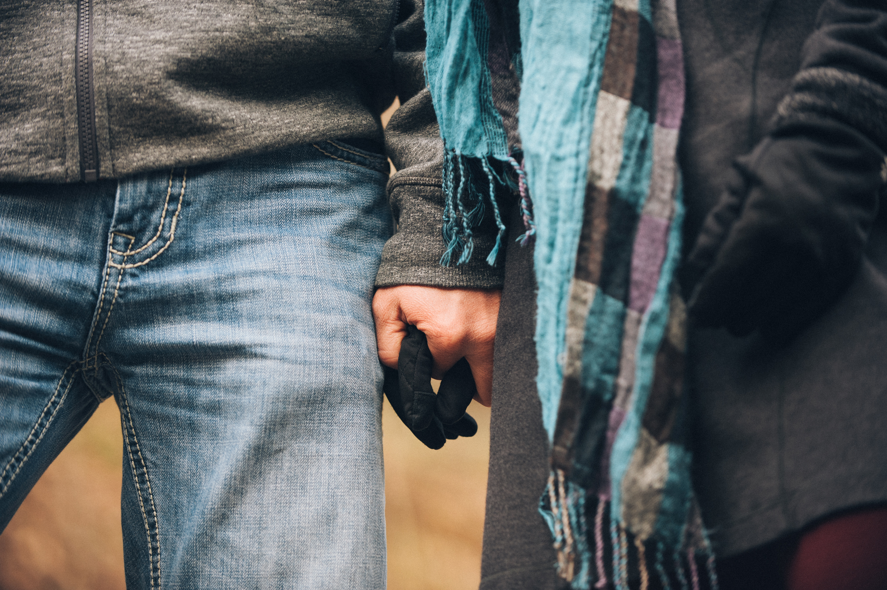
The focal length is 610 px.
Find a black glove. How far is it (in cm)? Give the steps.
Pixel: (787, 231)
Endpoints: (719, 326), (858, 132)
Apparent size = √((858 - 719)² + (326 - 132)²) = 239 px
Real size ≈ 17.0 cm
Depth = focal length · real size / apparent size = 610 · 17.0 / 239 = 43.4 cm
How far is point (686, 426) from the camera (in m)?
0.472
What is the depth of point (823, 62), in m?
0.442
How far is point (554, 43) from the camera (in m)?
0.512
